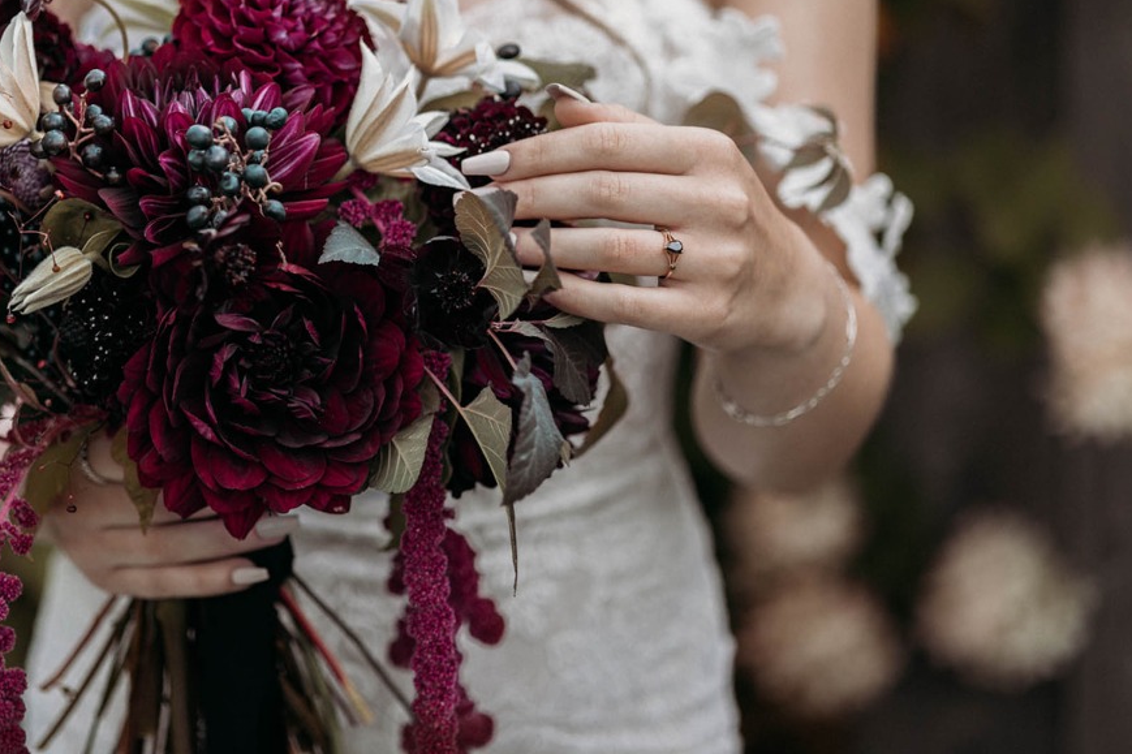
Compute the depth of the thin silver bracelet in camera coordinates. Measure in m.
about 0.769 m
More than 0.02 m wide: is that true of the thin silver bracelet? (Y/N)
Y
